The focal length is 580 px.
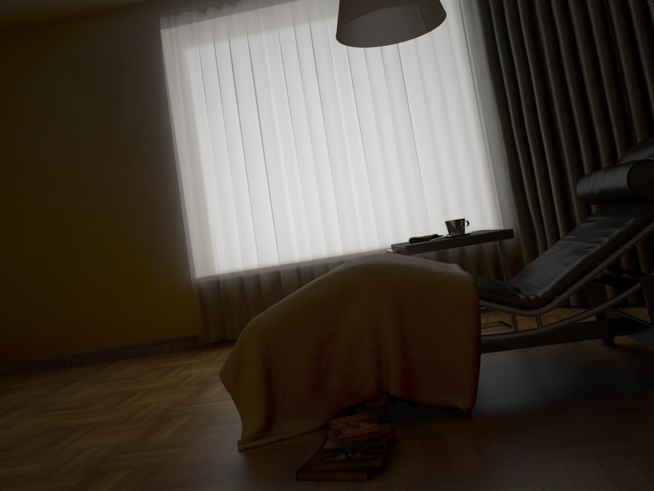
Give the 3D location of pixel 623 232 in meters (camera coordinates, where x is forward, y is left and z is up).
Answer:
(1.85, -0.94, 0.04)

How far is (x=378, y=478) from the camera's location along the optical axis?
152cm

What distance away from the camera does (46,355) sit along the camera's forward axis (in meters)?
4.20

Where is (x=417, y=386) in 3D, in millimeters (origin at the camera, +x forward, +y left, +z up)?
(1903, -289, -447)

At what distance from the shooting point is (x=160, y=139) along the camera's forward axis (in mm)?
4035

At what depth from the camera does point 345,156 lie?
12.4 ft

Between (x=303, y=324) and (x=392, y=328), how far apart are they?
296 mm

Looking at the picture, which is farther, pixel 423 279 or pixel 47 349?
pixel 47 349

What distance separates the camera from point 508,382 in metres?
2.14

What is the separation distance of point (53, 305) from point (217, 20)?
2.32m

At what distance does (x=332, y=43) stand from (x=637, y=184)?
2430 millimetres

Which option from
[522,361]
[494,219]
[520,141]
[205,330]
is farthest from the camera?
[205,330]

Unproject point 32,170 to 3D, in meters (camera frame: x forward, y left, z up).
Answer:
(4.17, 2.12, 0.54)

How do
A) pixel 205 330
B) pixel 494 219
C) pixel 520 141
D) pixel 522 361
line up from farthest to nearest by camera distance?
pixel 205 330 → pixel 494 219 → pixel 520 141 → pixel 522 361

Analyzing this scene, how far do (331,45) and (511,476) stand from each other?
303 centimetres

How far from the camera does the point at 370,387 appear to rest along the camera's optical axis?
189 cm

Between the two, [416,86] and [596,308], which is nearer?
[596,308]

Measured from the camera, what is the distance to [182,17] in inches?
153

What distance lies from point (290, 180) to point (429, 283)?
2.07 meters

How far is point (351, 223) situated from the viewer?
149 inches

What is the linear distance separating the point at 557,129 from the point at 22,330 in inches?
151

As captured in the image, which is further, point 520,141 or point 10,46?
point 10,46

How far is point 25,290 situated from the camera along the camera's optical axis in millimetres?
4210
